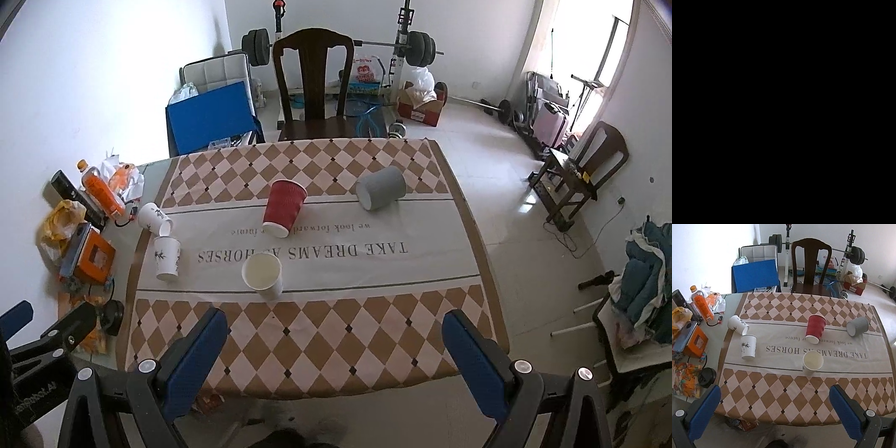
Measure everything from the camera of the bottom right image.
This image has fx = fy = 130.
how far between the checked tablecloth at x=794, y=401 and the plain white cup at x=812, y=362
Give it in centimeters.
15.5 centimeters
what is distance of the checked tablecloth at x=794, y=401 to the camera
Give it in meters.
0.440 meters
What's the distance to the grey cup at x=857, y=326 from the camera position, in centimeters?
55.4 centimeters
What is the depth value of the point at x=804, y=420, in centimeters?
39.5 centimeters
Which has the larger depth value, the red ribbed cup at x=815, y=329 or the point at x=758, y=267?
the point at x=758, y=267
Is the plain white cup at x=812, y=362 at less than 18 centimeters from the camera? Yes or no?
no
